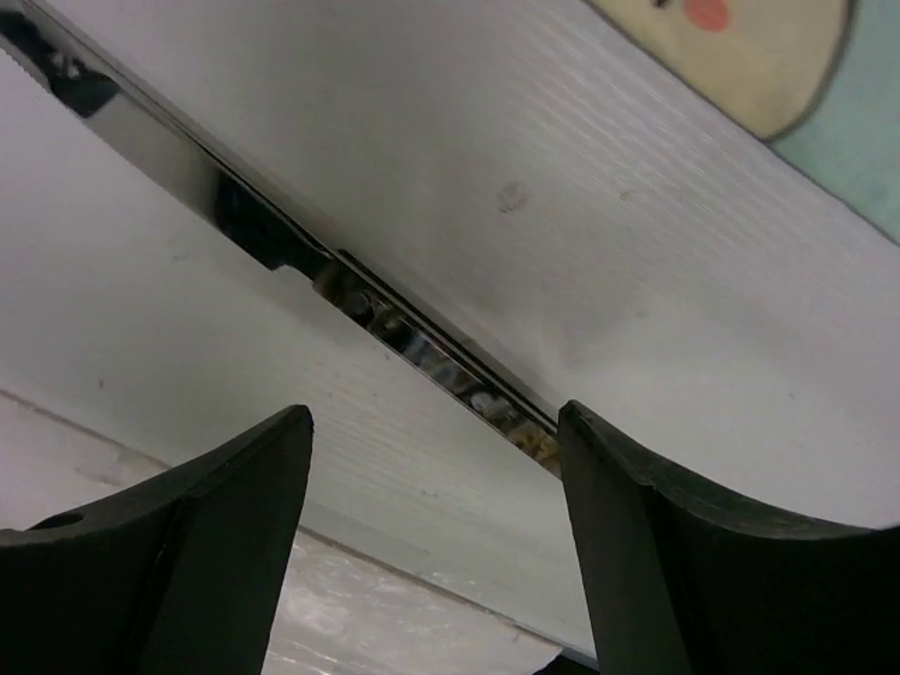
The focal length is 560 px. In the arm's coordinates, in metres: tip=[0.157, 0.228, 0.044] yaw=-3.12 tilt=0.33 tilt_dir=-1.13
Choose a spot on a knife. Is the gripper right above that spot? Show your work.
Knife: at (381, 315)
Where the gripper would land: (443, 372)
Error right in the image ≈ -0.018 m
Error up in the image ≈ 0.018 m
Image right, in the arm's axes = (cos(yaw), sin(yaw)) = (cos(-3.12), sin(-3.12)) = (-1.000, -0.022)
Image up, in the arm's axes = (-sin(yaw), cos(yaw)) = (0.022, -1.000)
Move = error right × image right + error up × image up = -0.018 × (-1.000, -0.022) + 0.018 × (0.022, -1.000) = (0.018, -0.018) m
Target = tip + move = (0.157, 0.228) + (0.018, -0.018) = (0.175, 0.210) m
Distance to move = √(0.018² + (-0.018)²) = 0.025 m
Lined up (within 0.02 m)? 0.025 ≥ 0.02, so no
